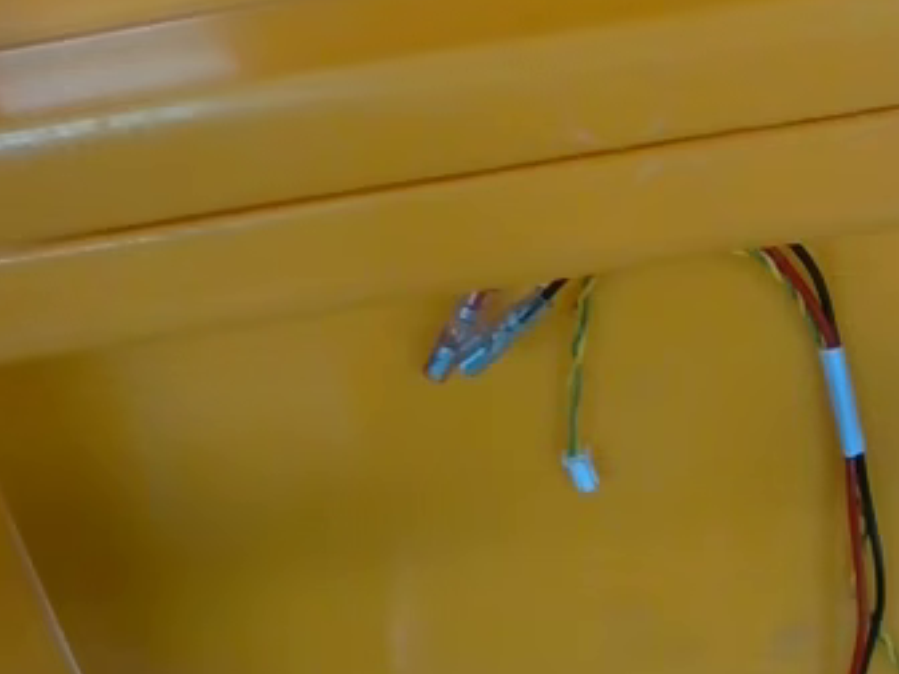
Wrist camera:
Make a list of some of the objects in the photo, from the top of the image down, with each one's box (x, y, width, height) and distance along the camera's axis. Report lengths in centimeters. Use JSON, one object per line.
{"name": "clear wire connector", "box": [423, 289, 67, 93], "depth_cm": 20.7}
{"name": "clear wire connector", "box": [458, 289, 96, 88], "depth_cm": 20.7}

